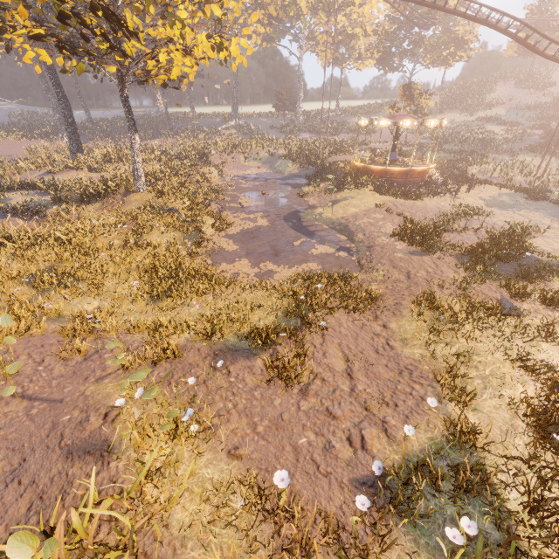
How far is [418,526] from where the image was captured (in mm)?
4203

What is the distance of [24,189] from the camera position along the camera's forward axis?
22.3 m

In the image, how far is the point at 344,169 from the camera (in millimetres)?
27875

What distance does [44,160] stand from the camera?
27.6 metres

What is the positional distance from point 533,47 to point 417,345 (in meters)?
31.4

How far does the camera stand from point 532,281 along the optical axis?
34.1 ft

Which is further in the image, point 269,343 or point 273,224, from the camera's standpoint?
point 273,224

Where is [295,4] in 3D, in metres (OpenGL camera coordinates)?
(2.62, 44.53, -45.31)

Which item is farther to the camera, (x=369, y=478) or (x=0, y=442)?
(x=0, y=442)

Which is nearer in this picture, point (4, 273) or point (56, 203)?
point (4, 273)

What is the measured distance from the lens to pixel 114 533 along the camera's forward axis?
4113 millimetres

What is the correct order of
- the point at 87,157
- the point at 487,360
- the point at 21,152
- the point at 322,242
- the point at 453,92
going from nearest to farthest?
the point at 487,360 < the point at 322,242 < the point at 87,157 < the point at 21,152 < the point at 453,92

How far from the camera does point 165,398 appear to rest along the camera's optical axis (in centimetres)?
595

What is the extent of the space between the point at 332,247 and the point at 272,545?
1220 centimetres

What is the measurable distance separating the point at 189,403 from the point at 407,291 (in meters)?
8.15

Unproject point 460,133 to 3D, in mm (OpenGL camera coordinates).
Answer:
(27457, 22164, -42344)

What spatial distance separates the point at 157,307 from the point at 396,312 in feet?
26.7

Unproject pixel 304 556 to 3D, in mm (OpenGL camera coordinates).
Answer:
(346, -3854, -3885)

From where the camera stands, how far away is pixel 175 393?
20.7 feet

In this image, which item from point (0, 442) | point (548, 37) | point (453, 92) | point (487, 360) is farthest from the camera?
point (453, 92)

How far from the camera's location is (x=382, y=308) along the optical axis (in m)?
9.49

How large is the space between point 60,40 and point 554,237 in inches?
966

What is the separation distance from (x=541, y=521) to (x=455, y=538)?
140 cm
